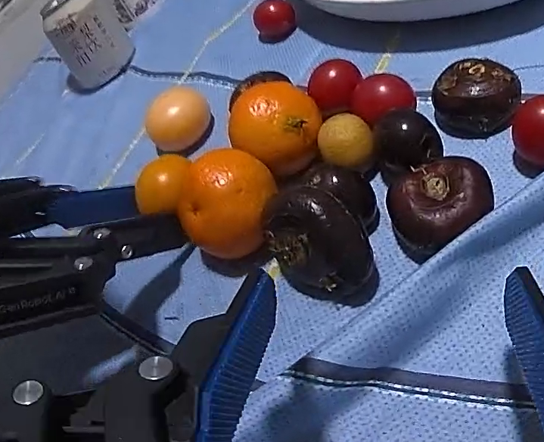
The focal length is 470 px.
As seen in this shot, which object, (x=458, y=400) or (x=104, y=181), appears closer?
(x=458, y=400)

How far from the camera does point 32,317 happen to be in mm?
146

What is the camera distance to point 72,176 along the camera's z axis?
0.329 m

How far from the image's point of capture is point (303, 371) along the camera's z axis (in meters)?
0.150

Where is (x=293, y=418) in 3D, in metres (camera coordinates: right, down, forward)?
(0.004, 0.067, 0.149)

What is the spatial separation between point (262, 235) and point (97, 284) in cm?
7.2

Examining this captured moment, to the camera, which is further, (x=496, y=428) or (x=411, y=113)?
(x=411, y=113)

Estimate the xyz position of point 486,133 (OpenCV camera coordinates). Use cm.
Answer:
(9.9, -4.0, 19.7)

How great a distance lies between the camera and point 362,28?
28.6 cm

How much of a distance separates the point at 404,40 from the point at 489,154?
0.360 ft

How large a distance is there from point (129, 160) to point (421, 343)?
22.8cm

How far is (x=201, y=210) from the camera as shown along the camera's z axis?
0.194m

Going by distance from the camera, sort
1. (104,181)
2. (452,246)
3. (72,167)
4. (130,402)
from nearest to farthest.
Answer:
1. (130,402)
2. (452,246)
3. (104,181)
4. (72,167)

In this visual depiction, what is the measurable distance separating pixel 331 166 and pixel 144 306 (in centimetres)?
11.7

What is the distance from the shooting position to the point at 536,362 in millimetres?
83

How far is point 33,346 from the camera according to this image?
0.807 feet

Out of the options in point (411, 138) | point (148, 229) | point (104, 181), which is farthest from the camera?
point (104, 181)

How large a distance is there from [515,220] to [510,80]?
0.243 feet

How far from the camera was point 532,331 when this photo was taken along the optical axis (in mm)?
88

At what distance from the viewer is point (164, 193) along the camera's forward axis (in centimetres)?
22.0

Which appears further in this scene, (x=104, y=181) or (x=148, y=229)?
(x=104, y=181)

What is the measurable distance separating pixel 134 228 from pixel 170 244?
0.021 metres

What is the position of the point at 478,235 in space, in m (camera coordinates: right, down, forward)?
(0.071, 0.006, 0.151)
